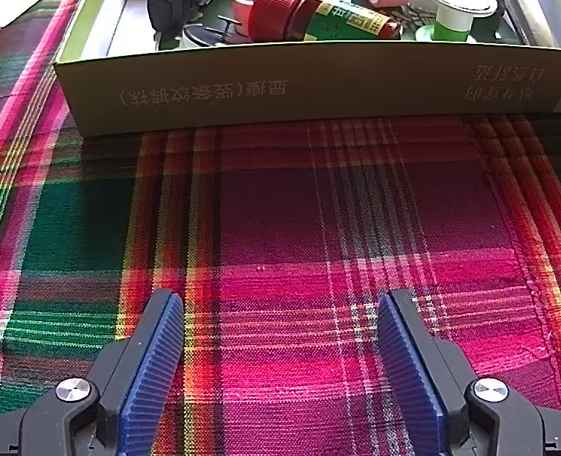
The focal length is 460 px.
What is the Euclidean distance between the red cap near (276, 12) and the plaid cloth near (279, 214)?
The red cap near (276, 12) and the plaid cloth near (279, 214) are 8.0 cm apart.
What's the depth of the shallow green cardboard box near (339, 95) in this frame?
Relative to the camera, the shallow green cardboard box near (339, 95) sits at a depth of 16.1 cm.
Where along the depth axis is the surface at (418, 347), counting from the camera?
The depth at the surface at (418, 347) is 9.0 cm.
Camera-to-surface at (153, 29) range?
Looking through the camera, the surface at (153, 29) is about 20.5 cm away.
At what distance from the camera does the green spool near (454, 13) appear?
Along the camera's viewing axis, the green spool near (454, 13) is 17.3 cm out.
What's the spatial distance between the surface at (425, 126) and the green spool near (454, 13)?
The straight-line distance between the surface at (425, 126) and the green spool near (454, 13) is 5.5 cm.
